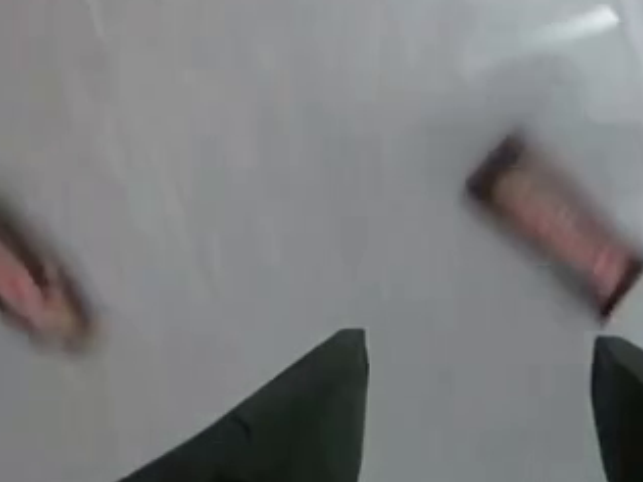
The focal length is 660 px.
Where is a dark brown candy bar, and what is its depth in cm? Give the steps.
Location: (535, 203)
Edge pixels: (486, 157), (628, 290)
Span in pixels = √((628 - 486)² + (290 - 157)²) = 195 px
Physical span ≈ 8.4 cm
Distance = focal length · physical span / span in pixels = 660 · 8.4 / 195 = 28.4 cm
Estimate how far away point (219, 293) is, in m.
0.330
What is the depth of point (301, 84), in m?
0.301
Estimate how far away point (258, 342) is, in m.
0.333
